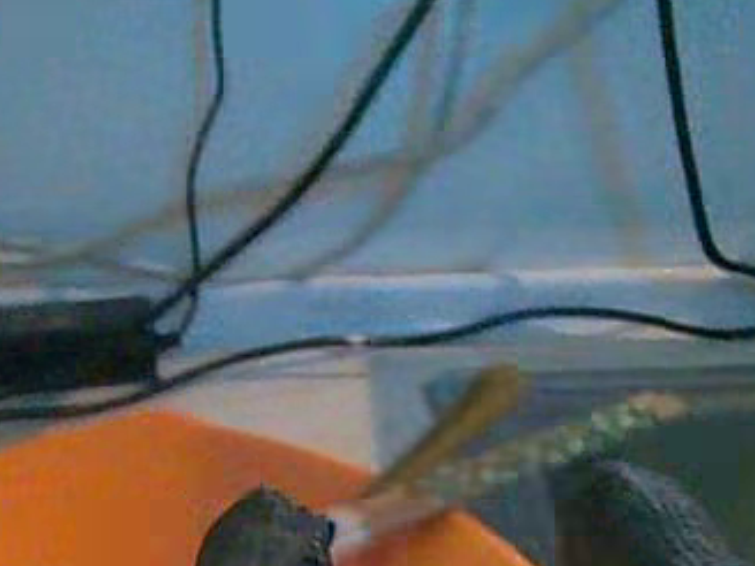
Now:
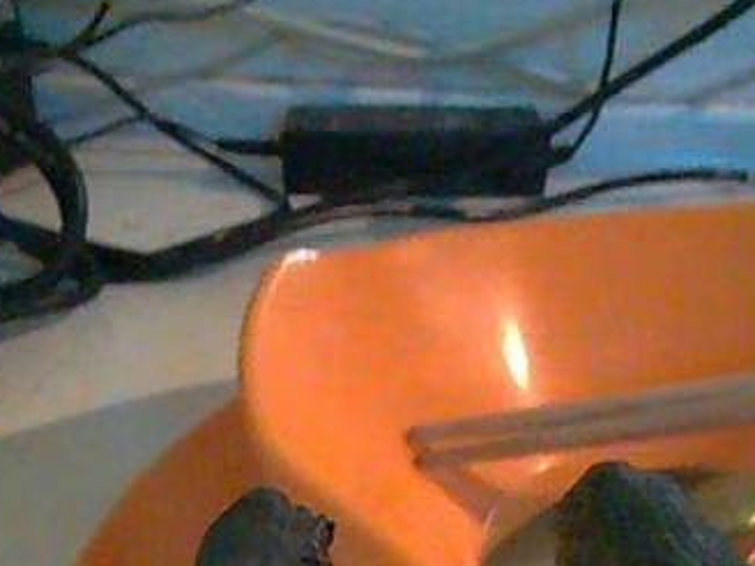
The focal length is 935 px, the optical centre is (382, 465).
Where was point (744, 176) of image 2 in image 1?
[349, 340]
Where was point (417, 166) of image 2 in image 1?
[25, 365]
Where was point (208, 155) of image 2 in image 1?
out of view
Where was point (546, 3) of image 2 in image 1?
[134, 203]
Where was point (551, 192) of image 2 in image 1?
[165, 374]
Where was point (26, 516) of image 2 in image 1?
out of view
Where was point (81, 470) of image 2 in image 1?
out of view
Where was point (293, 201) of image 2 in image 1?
out of view
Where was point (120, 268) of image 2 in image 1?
out of view
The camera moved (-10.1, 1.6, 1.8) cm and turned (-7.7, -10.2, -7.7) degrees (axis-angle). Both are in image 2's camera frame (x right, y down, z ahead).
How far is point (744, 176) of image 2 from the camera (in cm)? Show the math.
Same point in image 1: (349, 340)
Lens distortion: small
Corrected for the turn = (349, 340) rotated by (7.7, 10.2, 7.7) degrees = (544, 215)
Disparity in x = 544 - 744 = -200 px
Pixels from centre = 544 - 382 = 162 px
Depth = (focal length * move right - pixels from centre * move ahead) / disparity = (935 * (-10.1) - 162 * 1.8) / (-200) = (-9443.5 - 291.6) / (-200) = -9735.1 / (-200) = 48.7 cm
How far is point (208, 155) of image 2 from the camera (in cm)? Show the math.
Same point in image 1: out of view, so can't triangulate
Depth by eye ≈ 48.3 cm
